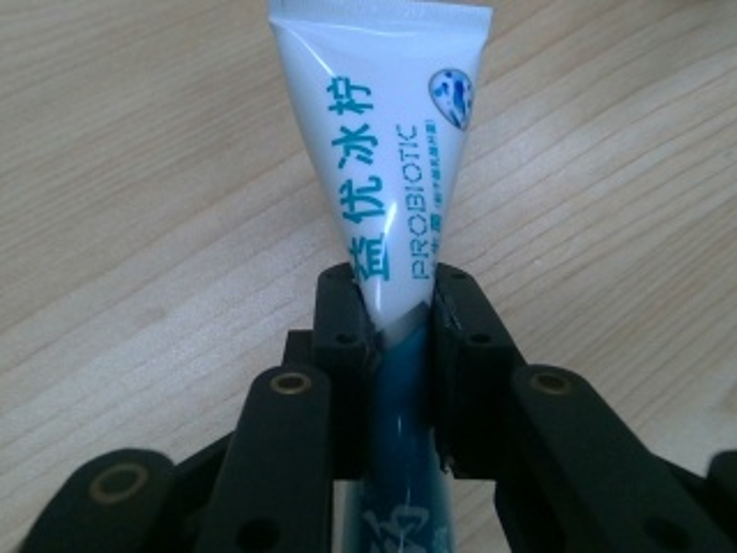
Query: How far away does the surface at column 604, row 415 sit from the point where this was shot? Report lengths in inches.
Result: It's 2.6 in away.
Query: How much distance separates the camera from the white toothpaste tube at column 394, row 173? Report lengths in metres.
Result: 0.086 m.
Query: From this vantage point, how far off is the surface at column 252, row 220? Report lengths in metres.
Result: Its depth is about 0.151 m.
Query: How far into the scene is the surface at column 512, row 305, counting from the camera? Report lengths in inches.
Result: It's 5.9 in away.
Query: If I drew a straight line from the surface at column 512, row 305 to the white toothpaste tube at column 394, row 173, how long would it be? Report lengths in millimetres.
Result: Around 79 mm.
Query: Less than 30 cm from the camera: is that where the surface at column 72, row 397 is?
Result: yes
